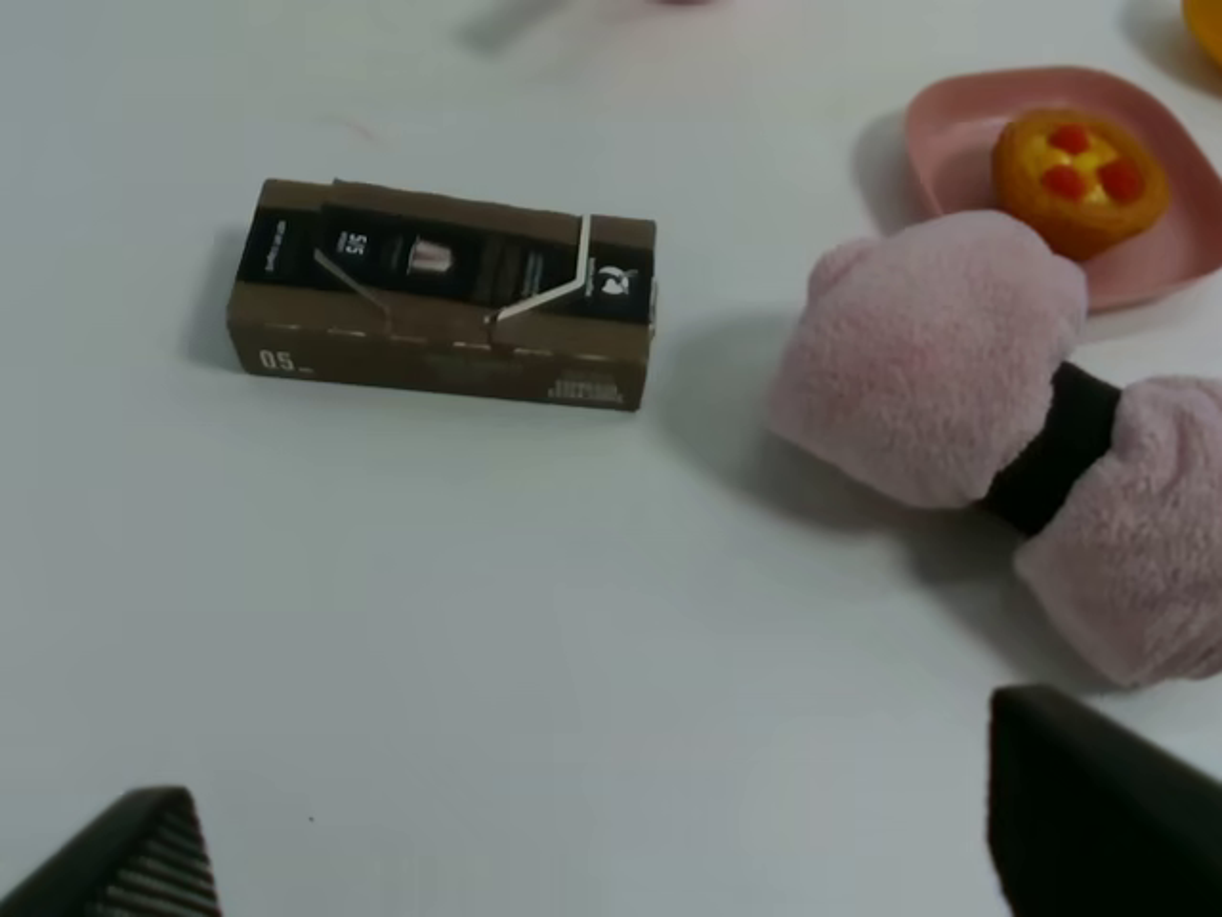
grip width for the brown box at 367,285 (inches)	2.9
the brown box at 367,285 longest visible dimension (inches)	6.0
